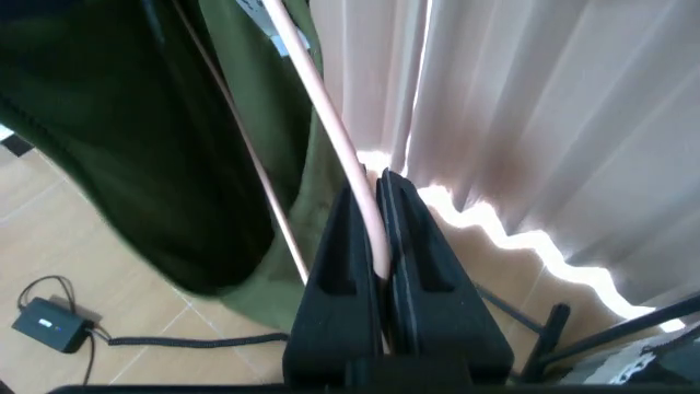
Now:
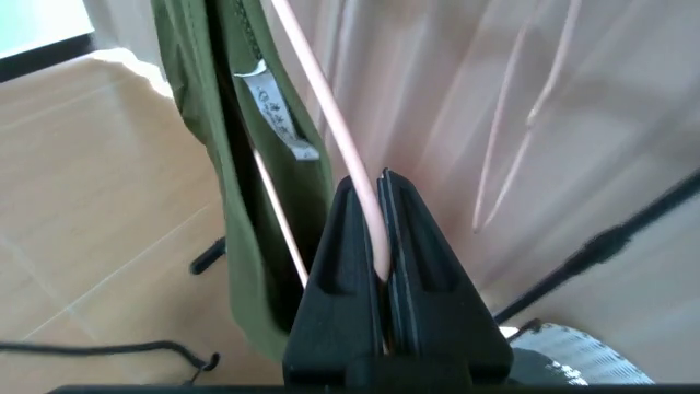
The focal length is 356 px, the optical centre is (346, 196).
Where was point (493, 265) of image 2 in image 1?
[623, 234]
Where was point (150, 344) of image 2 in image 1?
[266, 334]
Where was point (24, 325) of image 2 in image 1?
[160, 321]
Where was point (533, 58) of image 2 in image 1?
out of view
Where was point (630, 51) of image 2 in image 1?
out of view
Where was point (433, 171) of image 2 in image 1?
[546, 135]
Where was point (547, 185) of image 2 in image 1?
out of view
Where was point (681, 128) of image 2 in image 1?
out of view
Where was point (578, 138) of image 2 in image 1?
out of view
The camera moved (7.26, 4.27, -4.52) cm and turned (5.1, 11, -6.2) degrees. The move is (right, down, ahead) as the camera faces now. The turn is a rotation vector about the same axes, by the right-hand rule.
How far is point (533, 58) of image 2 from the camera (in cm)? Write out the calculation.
Same point in image 1: out of view, so can't triangulate
Depth by eye ≈ 60.2 cm
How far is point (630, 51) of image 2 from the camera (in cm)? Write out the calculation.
Same point in image 1: out of view, so can't triangulate
Depth by eye ≈ 52.6 cm
